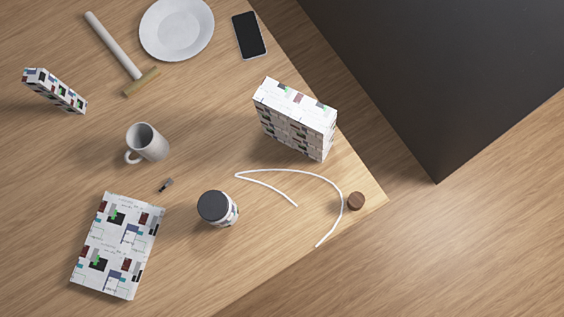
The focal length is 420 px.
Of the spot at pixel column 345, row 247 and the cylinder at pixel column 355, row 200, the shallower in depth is the cylinder at pixel column 355, row 200.
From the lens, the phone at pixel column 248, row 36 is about 1172 mm away.
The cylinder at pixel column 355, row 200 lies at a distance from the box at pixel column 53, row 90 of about 769 mm.
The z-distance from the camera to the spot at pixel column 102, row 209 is 1051 mm.
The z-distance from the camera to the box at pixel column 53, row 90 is 1017 mm.
